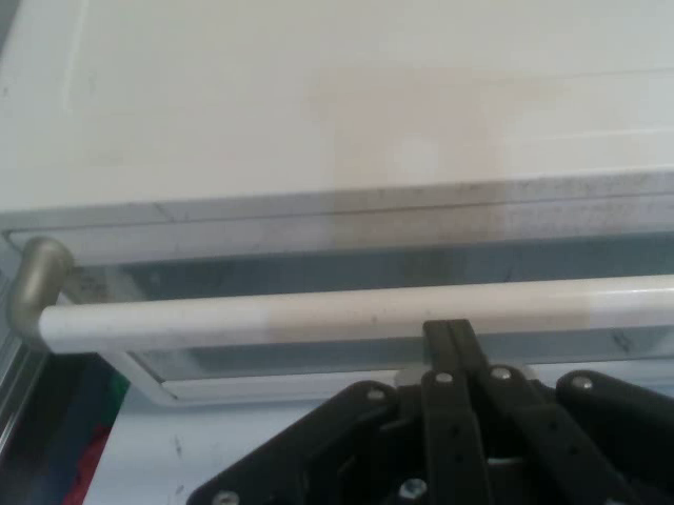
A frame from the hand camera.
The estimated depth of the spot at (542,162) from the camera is 10.3 inches.
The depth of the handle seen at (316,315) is 10.0 inches.
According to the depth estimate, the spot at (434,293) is 10.0 inches from the camera.
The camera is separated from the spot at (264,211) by 10.7 inches.
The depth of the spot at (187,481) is 19.9 inches.
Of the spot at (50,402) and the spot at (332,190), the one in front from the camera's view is the spot at (332,190).
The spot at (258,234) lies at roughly 11.2 inches from the camera.
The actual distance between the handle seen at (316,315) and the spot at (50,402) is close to 21.5 inches.
